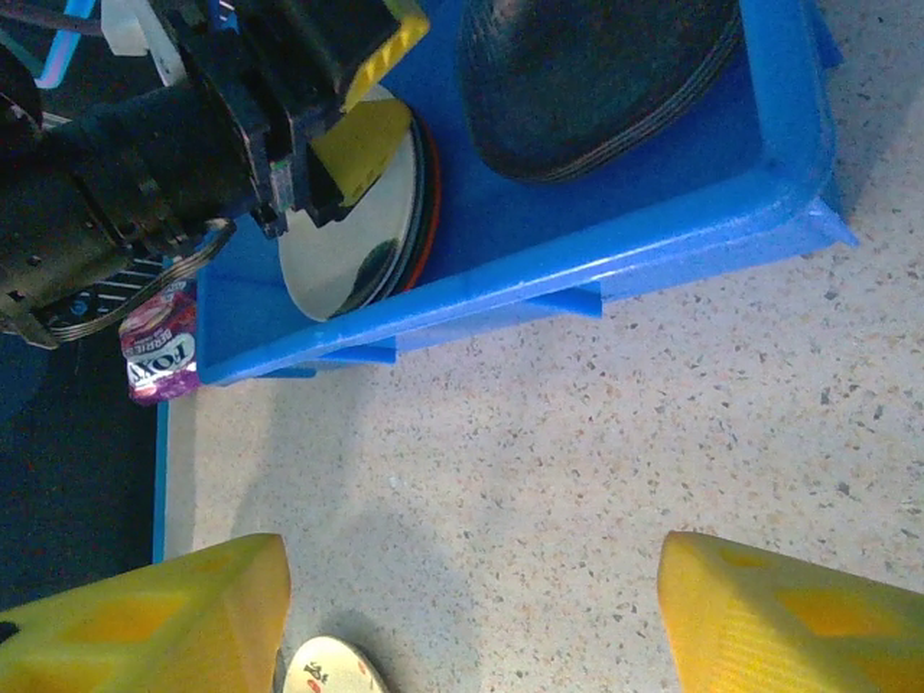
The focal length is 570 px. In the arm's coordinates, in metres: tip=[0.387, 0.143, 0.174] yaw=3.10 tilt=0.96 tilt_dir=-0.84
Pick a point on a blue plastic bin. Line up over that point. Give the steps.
Blue plastic bin: at (726, 194)
Spot straight below the gripper: (784, 493)
Error right in the picture ≈ 0.025 m, after correcting for the viewing angle (in raw pixels, the point is left of the landing spot)
Error up in the picture ≈ 0.075 m
Picture right, in the arm's axes = (cos(yaw), sin(yaw)) = (cos(3.10), sin(3.10)) = (-0.999, 0.042)
Picture up, in the arm's axes = (-sin(yaw), cos(yaw)) = (-0.042, -0.999)
Move = error right * picture right + error up * picture up = 0.025 * (-0.999, 0.042) + 0.075 * (-0.042, -0.999) = (-0.028, -0.074) m
Target = tip + move = (0.387, 0.143) + (-0.028, -0.074) = (0.359, 0.069) m
Length of the move = sqrt((-0.028)^2 + (-0.074)^2) = 0.079 m
Lined up before the move (within 0.02 m)? 0.079 >= 0.02, so no
